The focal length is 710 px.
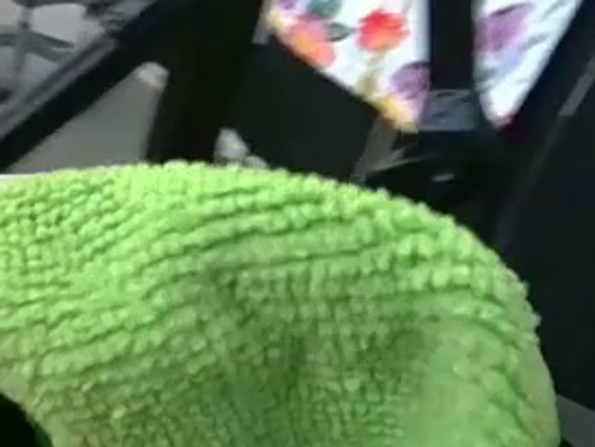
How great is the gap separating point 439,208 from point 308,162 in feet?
6.928

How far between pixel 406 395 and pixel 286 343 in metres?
0.014

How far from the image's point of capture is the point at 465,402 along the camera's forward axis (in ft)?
0.245

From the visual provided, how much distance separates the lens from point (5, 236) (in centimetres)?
7.4

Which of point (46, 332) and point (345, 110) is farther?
point (345, 110)

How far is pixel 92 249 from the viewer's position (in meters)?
0.073

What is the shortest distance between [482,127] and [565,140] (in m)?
1.430

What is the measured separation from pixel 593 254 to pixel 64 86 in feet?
5.710

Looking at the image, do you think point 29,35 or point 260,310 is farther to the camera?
point 29,35

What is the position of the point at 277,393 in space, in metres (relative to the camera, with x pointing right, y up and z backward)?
(-0.002, -0.019, -0.078)

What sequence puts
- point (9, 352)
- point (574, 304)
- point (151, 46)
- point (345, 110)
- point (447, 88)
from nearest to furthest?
point (9, 352) → point (151, 46) → point (447, 88) → point (574, 304) → point (345, 110)

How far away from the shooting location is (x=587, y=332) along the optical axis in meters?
1.906

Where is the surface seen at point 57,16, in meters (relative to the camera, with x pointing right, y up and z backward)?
(-1.047, 0.909, -3.002)

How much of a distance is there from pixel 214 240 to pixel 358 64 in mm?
2433

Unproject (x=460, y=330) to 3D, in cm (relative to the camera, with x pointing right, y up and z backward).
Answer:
(1.7, -1.1, -7.7)

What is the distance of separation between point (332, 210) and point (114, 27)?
308 mm

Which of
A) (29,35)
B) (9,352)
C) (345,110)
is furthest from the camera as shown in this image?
(29,35)

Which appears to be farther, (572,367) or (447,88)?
(572,367)

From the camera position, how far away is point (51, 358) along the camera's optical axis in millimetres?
70

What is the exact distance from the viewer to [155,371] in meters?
0.071

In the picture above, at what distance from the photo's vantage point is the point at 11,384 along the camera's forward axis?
7.1 cm

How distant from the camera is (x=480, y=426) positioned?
7.4cm

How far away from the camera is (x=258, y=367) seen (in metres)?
0.076
